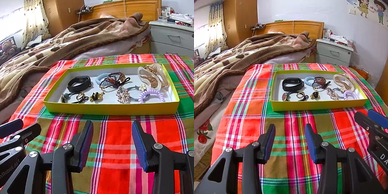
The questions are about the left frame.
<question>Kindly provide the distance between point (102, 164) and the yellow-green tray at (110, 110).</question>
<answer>My estimate is 9.5 cm.</answer>
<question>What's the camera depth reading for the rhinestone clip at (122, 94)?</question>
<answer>That's 23.9 cm.</answer>
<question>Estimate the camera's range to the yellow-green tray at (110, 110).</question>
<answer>I'd say 20.6 cm.</answer>
